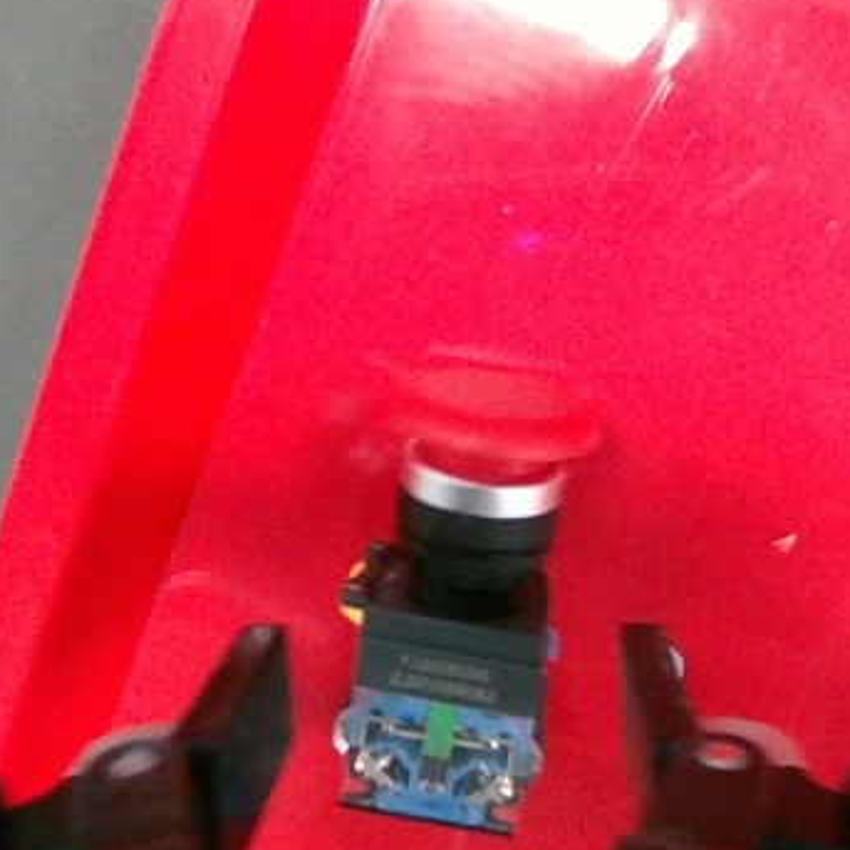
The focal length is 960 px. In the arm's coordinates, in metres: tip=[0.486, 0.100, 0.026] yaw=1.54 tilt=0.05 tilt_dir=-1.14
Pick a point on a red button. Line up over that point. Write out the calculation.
Red button: at (454, 600)
Going straight down, the gripper lands at: (456, 711)
Gap right in the image ≈ 0.000 m
Gap up in the image ≈ 0.019 m
Image right, in the arm's axes = (cos(yaw), sin(yaw)) = (cos(1.54), sin(1.54)) = (0.031, 1.000)
Image up, in the arm's axes = (-sin(yaw), cos(yaw)) = (-1.000, 0.031)
Move = gap right × image right + gap up × image up = 0.000 × (0.031, 1.000) + 0.019 × (-1.000, 0.031) = (-0.019, 0.001) m
New position = tip + move = (0.486, 0.100) + (-0.019, 0.001) = (0.467, 0.101) m
Length of the move = √((-0.019)² + 0.001²) = 0.019 m
Already lined up (within 0.02 m)? 0.019 < 0.02, so yes
